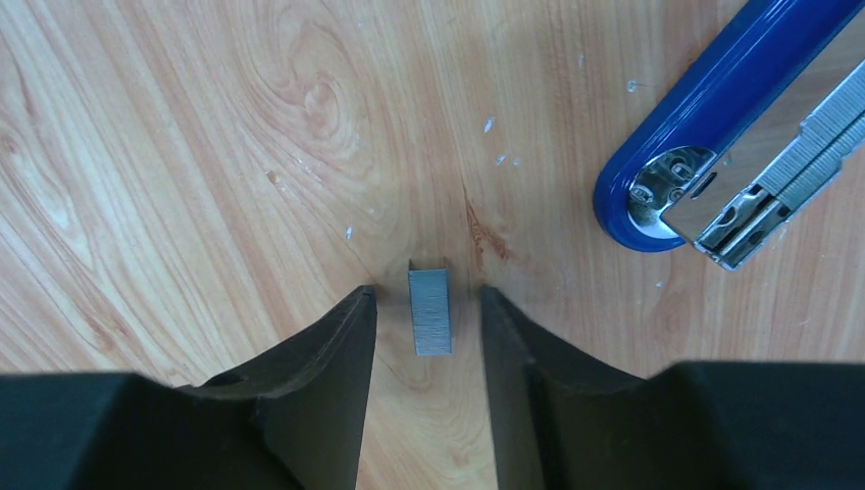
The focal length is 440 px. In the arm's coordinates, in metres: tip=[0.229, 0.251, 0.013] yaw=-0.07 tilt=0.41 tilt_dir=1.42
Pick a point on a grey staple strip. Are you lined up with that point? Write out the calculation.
Grey staple strip: at (427, 281)
Where the gripper would land: (410, 295)
Error right in the picture ≈ 0.006 m
Error up in the picture ≈ 0.007 m
Picture right, in the arm's axes = (cos(yaw), sin(yaw)) = (cos(-0.07), sin(-0.07)) = (0.998, -0.070)
Picture up, in the arm's axes = (-sin(yaw), cos(yaw)) = (0.070, 0.998)
Move = error right × picture right + error up × picture up = 0.006 × (0.998, -0.070) + 0.007 × (0.070, 0.998) = (0.006, 0.007) m
New position = tip + move = (0.229, 0.251) + (0.006, 0.007) = (0.235, 0.258) m
Length of the move = √(0.006² + 0.007²) = 0.009 m
Lined up (within 0.02 m)? 0.009 < 0.02, so yes
